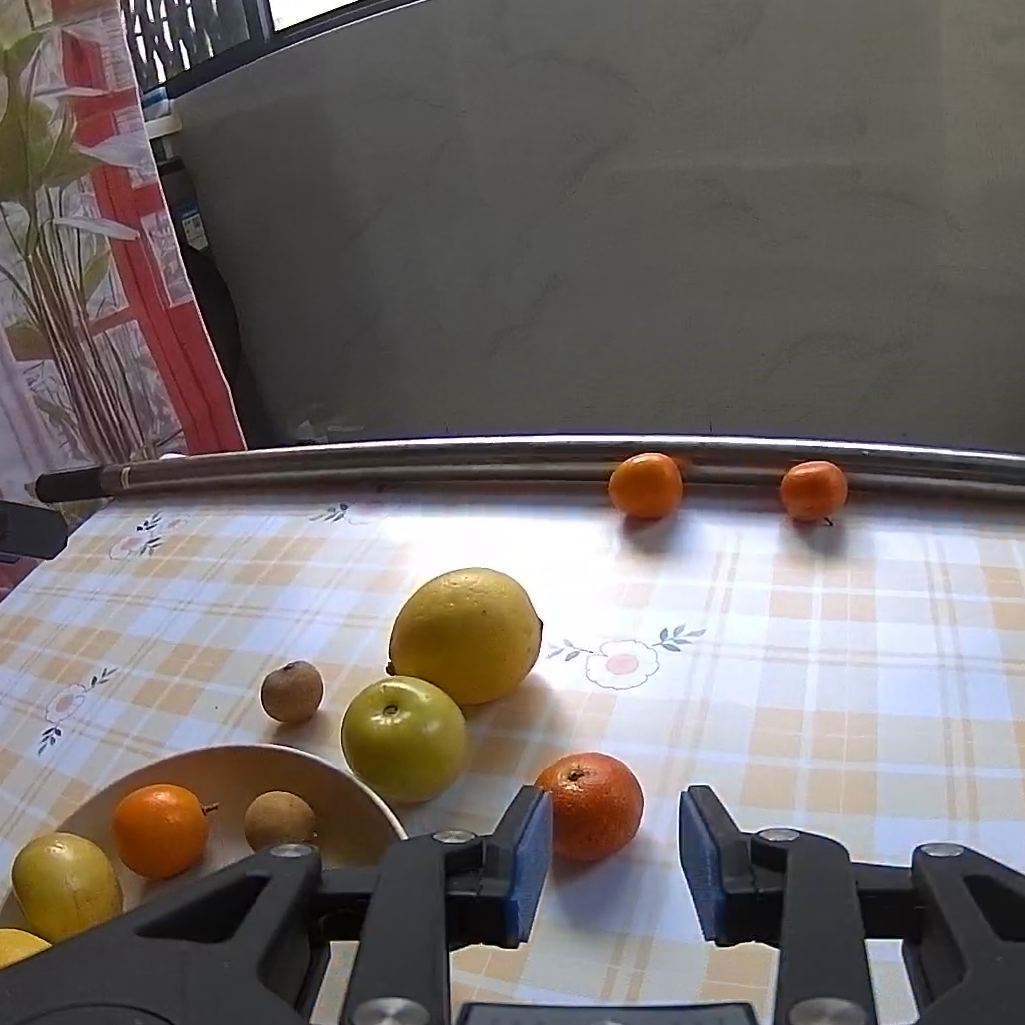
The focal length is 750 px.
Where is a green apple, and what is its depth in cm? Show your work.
Pixel: (404, 734)
Edge pixels: (361, 693), (452, 784)
Span in pixels = √((452 − 361)² + (784 − 693)²) = 129 px
Physical span ≈ 4.6 cm
Depth = focal length × physical span / span in pixels = 750 × 4.6 / 129 = 26.7 cm
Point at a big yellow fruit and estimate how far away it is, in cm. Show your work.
Pixel: (465, 634)
Edge pixels: (405, 603), (534, 663)
Span in pixels = √((534 − 405)² + (663 − 603)²) = 142 px
Physical span ≈ 5.5 cm
Depth = focal length × physical span / span in pixels = 750 × 5.5 / 142 = 29.0 cm
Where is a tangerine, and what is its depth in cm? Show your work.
Pixel: (599, 800)
Edge pixels: (579, 753), (607, 856)
Span in pixels = √((607 − 579)² + (856 − 753)²) = 107 px
Physical span ≈ 3.4 cm
Depth = focal length × physical span / span in pixels = 750 × 3.4 / 107 = 23.8 cm
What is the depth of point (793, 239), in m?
1.137
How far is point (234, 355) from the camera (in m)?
1.419
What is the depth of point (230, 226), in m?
1.336
